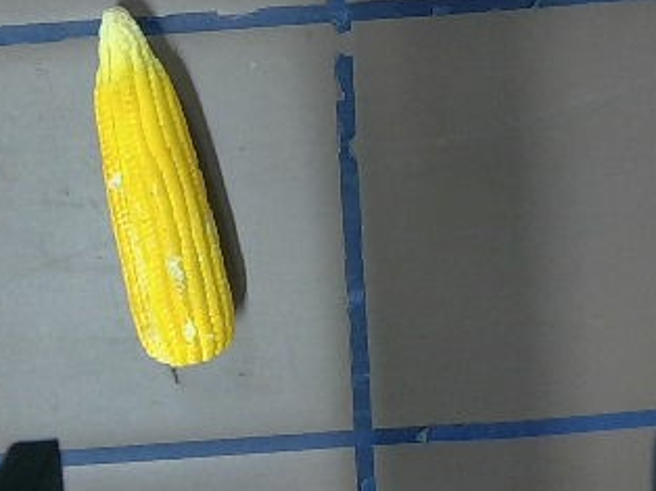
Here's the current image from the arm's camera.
At what distance from the camera does the corn seen at (166, 228) appear? No need to be exact. Tell me briefly.
Answer: The corn seen at (166, 228) is at a depth of 49 centimetres.
What would the corn seen at (166, 228) measure tip to tip? No need to be exact. Tell me briefly.
Answer: In real life, the corn seen at (166, 228) is about 19 centimetres long.
teleop here, will the corn seen at (166, 228) fit between the pads at 2 centimetres open? (Y/N)
Answer: N
